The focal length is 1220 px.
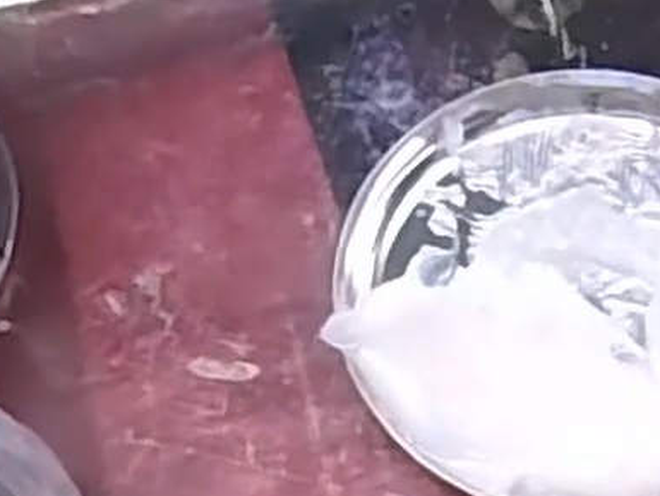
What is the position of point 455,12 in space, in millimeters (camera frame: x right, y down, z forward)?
(39, -72, 374)

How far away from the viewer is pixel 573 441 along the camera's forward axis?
0.923 feet

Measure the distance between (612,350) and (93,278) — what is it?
142 mm

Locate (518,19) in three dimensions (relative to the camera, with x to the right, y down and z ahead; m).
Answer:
(0.058, -0.070, 0.370)

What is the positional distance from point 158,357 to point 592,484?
119 mm

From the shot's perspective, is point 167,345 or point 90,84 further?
point 90,84

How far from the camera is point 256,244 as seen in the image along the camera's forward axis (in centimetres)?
34.2

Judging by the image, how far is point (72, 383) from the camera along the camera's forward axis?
1.067 feet

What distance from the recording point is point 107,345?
33.0cm

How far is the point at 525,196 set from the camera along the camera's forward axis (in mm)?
337

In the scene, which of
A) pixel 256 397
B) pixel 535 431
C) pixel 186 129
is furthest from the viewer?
pixel 186 129

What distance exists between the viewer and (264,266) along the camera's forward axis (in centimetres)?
33.8

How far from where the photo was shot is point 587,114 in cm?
34.7

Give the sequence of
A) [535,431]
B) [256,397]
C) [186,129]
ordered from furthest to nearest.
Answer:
1. [186,129]
2. [256,397]
3. [535,431]

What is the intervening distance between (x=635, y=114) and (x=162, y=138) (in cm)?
13.8

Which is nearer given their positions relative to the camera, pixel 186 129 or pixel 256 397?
pixel 256 397

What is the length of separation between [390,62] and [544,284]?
9.8cm

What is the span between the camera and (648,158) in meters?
0.337

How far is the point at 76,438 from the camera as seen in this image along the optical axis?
315mm

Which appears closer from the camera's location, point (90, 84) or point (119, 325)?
point (119, 325)

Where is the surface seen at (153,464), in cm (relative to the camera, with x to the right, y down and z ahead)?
(-4.4, 5.4, 31.1)

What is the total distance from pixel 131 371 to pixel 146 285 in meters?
0.025

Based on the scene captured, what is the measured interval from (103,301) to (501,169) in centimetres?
11.5
